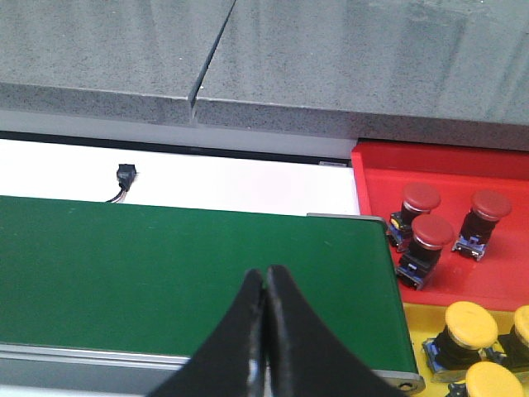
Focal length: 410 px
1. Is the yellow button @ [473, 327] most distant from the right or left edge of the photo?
left
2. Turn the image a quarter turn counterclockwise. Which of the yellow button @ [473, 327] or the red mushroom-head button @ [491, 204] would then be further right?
the yellow button
